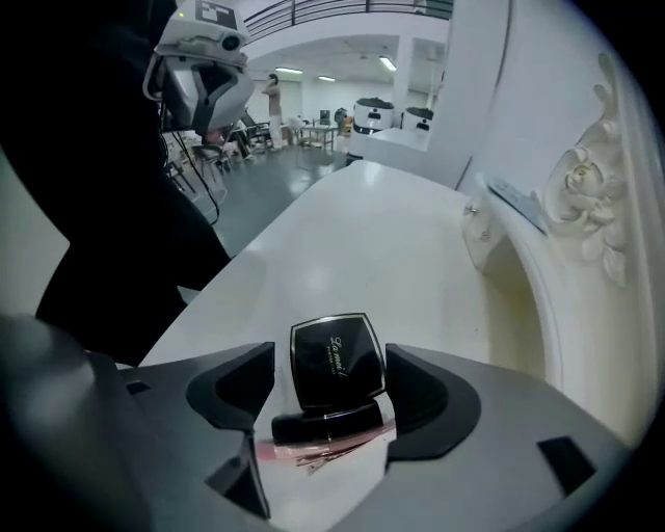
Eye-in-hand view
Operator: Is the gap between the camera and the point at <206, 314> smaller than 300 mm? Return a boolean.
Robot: True
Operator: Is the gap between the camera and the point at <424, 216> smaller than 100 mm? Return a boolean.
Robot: False
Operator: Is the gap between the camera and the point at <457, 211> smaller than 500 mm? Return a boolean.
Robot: True
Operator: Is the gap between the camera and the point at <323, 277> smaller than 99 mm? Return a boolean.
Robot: False
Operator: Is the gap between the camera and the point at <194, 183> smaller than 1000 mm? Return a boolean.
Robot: False
